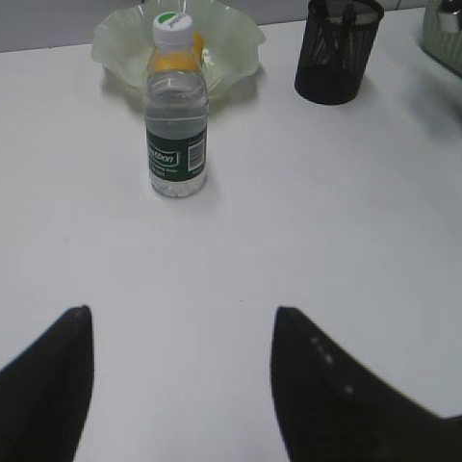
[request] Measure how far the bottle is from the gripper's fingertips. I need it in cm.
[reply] 31 cm
